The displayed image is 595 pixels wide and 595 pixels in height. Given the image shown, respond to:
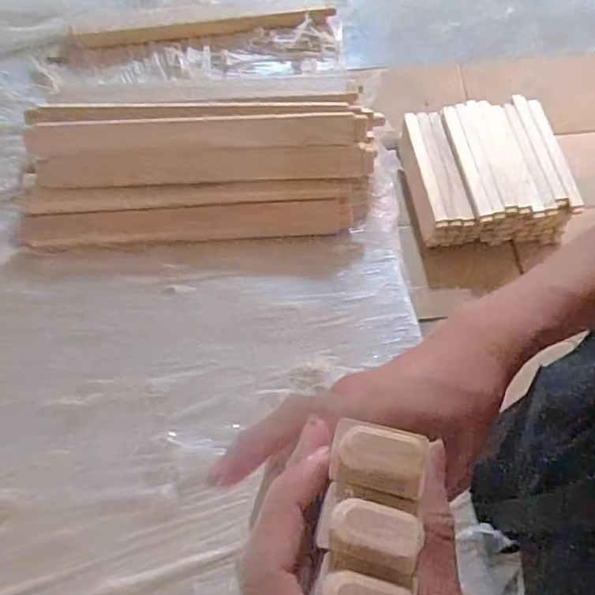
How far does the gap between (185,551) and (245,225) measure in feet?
0.991

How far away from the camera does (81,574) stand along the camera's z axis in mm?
434

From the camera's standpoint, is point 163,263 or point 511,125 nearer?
point 163,263

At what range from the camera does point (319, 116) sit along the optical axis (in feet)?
1.737

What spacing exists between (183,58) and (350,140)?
24.5 centimetres

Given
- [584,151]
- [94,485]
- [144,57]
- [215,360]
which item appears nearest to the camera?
[94,485]

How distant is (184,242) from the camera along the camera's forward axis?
1.785 ft

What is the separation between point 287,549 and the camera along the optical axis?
0.158 m

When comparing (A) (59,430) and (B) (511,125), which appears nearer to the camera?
(A) (59,430)

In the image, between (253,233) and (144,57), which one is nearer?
(253,233)

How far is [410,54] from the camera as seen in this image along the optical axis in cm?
193.9

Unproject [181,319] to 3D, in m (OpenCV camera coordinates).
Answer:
(-0.109, 0.021, 0.518)

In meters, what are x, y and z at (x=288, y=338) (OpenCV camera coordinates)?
(-0.009, 0.039, 0.516)

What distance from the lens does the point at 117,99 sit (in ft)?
1.846

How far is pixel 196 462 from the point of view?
467 mm

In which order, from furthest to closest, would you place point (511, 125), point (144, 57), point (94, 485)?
point (511, 125) > point (144, 57) > point (94, 485)

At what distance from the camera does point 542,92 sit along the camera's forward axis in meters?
1.593

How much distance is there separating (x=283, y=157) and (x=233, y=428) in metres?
0.264

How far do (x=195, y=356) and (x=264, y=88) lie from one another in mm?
302

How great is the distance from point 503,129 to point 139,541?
1.270 meters

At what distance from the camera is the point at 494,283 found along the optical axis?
139.3 centimetres

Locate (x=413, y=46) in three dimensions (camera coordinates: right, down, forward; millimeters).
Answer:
(409, -883, 1922)

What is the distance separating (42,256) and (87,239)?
0.046 metres
